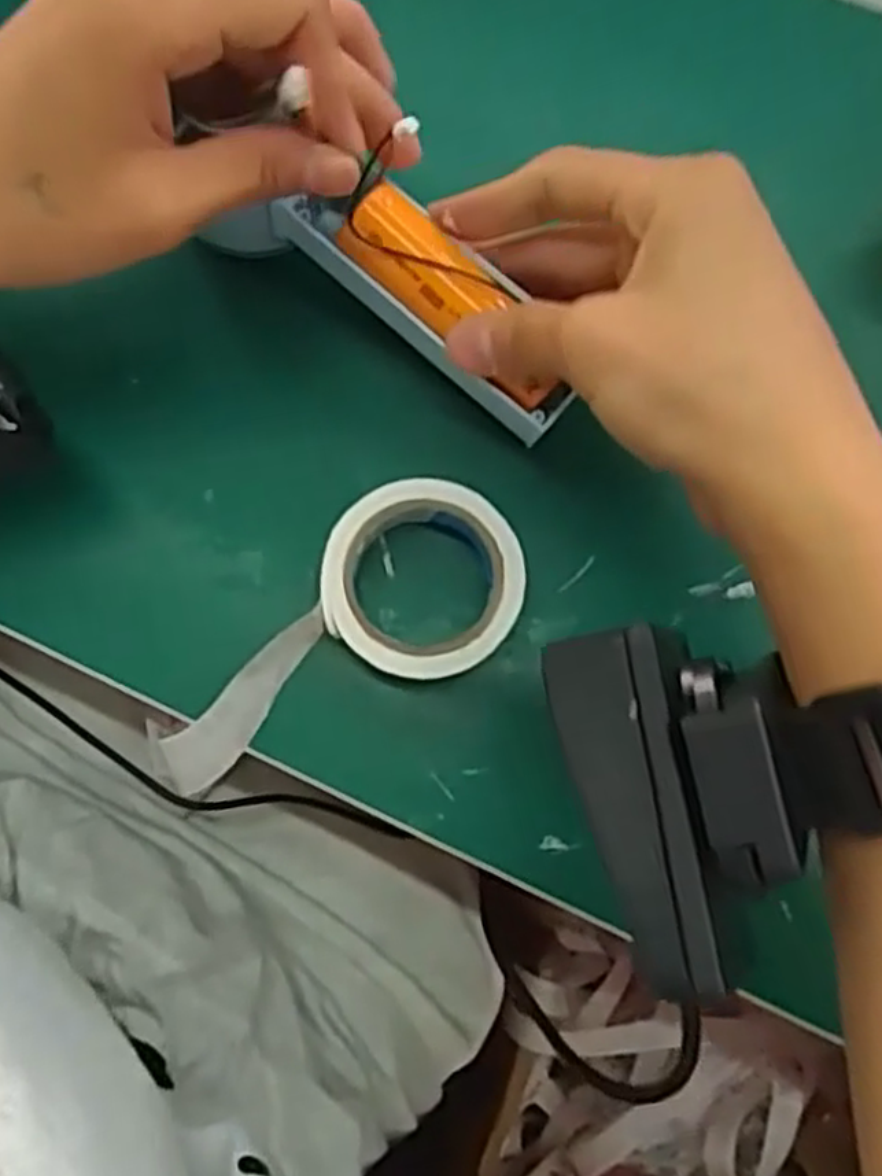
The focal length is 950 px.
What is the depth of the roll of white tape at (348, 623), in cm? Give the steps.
Edge pixels: (458, 483), (194, 799)
True span ≈ 11.5 cm
Span in the image = √((458 - 194)² + (799 - 483)²) = 412 px
Distance = focal length · true span / span in the image = 950 · 11.5 / 412 = 26.5 cm
